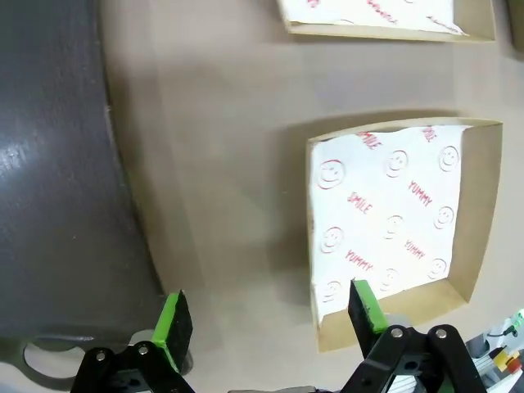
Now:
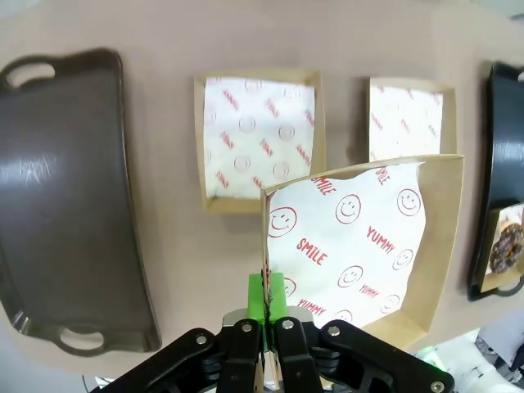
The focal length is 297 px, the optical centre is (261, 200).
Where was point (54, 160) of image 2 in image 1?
out of view
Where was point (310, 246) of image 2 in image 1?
moved
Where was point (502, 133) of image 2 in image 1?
out of view
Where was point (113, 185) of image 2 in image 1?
[68, 34]
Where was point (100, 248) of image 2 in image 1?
[48, 180]
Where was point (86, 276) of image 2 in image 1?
[34, 245]
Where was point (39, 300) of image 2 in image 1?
out of view
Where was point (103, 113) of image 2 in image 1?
out of view
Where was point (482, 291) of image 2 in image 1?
out of view
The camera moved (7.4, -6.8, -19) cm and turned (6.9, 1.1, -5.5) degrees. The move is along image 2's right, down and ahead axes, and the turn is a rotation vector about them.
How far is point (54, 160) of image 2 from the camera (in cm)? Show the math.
Same point in image 1: out of view, so can't triangulate
Depth by eye ≈ 30.2 cm
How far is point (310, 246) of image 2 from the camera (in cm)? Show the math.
Same point in image 1: it moved, so can't triangulate
Depth by eye ≈ 14.2 cm
